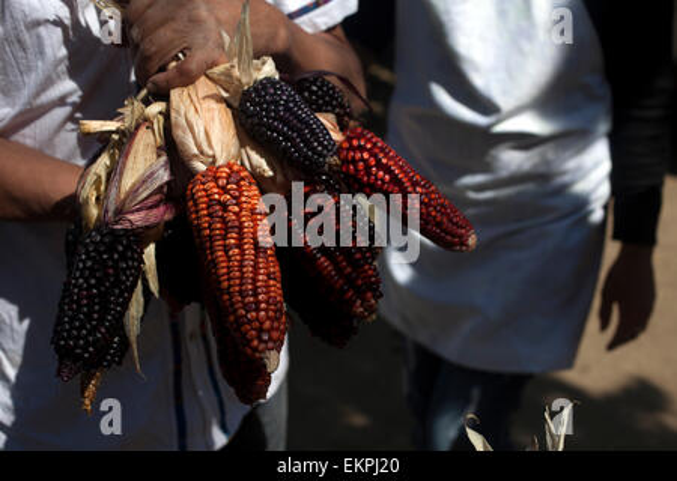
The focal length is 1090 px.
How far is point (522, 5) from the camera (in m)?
1.17
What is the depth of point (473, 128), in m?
1.22
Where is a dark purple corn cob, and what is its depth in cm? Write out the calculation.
Location: (97, 301)
Opposite edges: (69, 379), (116, 229)
Apparent size = sqrt((116 - 69)^2 + (379 - 229)^2) = 157 px
Real size: about 12.1 cm
Distance = focal length * real size / apparent size = 1090 * 12.1 / 157 = 84.0 cm
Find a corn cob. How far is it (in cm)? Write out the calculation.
Location: (238, 275)
Opposite edges: (220, 167), (259, 396)
Apparent size = sqrt((259 - 220)^2 + (396 - 167)^2) = 232 px
Real size: about 17.3 cm
Distance = focal length * real size / apparent size = 1090 * 17.3 / 232 = 81.3 cm
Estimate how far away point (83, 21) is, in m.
0.91
